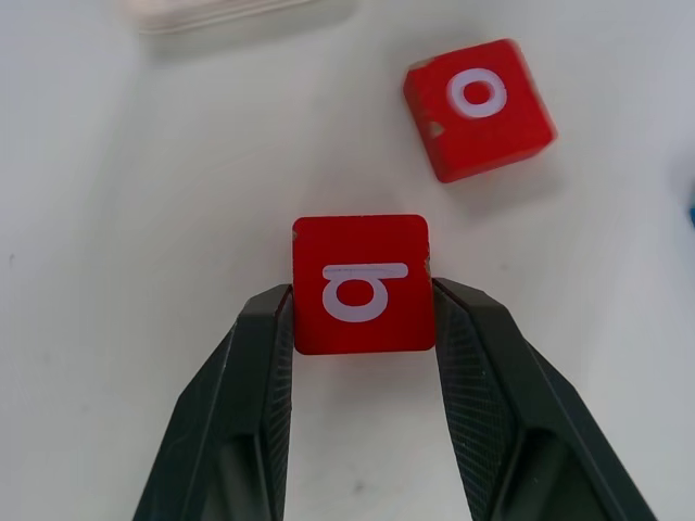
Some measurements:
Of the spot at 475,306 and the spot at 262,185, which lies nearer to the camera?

the spot at 475,306

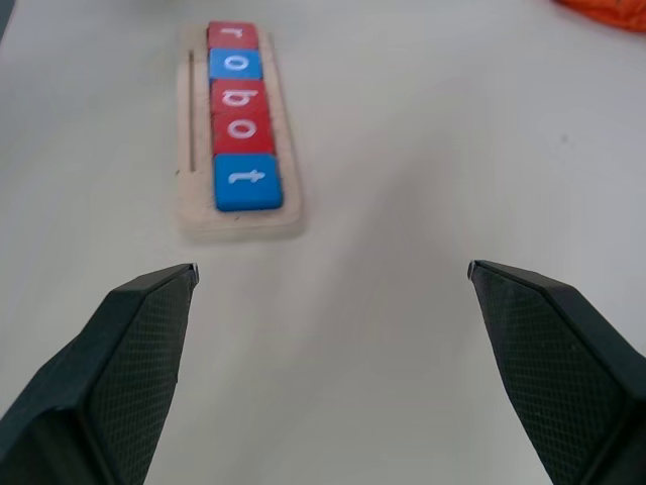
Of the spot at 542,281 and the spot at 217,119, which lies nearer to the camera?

the spot at 542,281

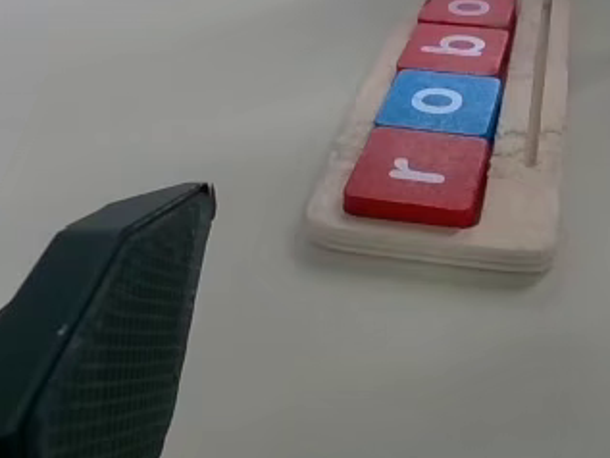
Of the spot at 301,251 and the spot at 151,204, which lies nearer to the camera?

the spot at 151,204

